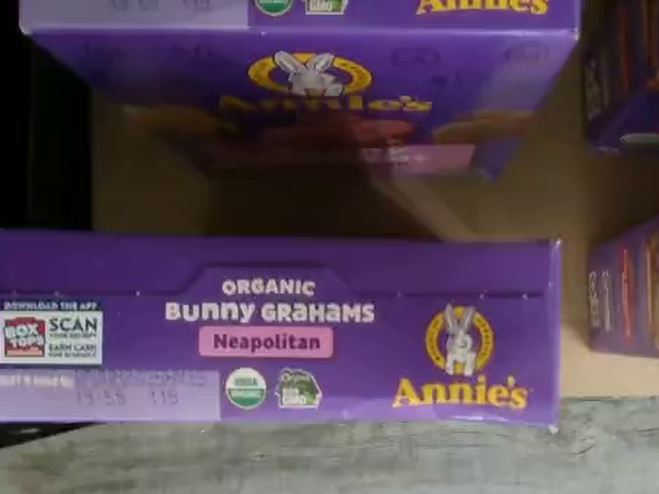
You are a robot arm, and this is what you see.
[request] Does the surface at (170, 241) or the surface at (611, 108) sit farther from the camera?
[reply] the surface at (611, 108)
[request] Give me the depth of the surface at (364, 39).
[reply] 21.7 cm
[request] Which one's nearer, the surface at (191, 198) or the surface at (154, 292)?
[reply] the surface at (154, 292)
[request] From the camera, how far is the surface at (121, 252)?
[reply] 21.2 cm
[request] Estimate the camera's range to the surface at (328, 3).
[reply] 21.4 cm
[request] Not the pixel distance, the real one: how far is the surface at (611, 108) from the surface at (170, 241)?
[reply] 21.4 cm
